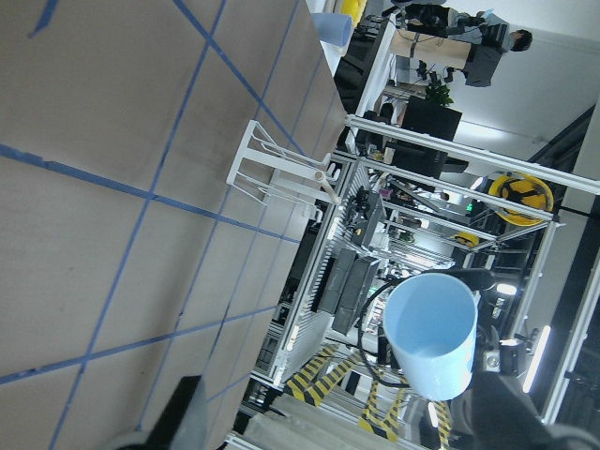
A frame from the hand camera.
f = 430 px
Find the depth of the spot at column 69, row 248. A rough figure will do. 0.5 meters
The spot at column 274, row 364 — depth? A rough figure will do. 2.1 meters
Camera-to-spot at column 26, row 90 range? A rough figure will do. 0.4 meters
